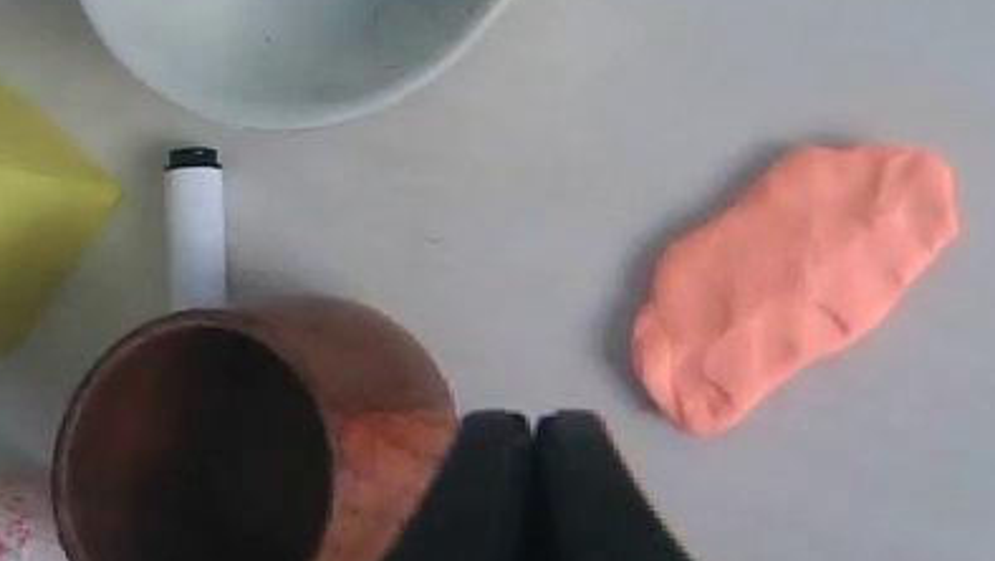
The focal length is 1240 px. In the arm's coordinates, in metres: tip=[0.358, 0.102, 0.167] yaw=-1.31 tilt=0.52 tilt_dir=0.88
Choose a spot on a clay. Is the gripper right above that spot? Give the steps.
Clay: pixel (781, 281)
Going straight down, the gripper lands at: (750, 352)
Offset right in the image ≈ 0.006 m
Offset up in the image ≈ 0.016 m
Image right, in the arm's axes = (cos(yaw), sin(yaw)) = (cos(-1.31), sin(-1.31)) = (0.258, -0.966)
Image up, in the arm's axes = (-sin(yaw), cos(yaw)) = (0.966, 0.258)
Move = offset right × image right + offset up × image up = 0.006 × (0.258, -0.966) + 0.016 × (0.966, 0.258) = (0.017, -0.002) m
Target = tip + move = (0.358, 0.102) + (0.017, -0.002) = (0.375, 0.100) m
Distance to move = √(0.017² + (-0.002)²) = 0.017 m
Lined up (within 0.02 m)? 0.017 < 0.02, so yes
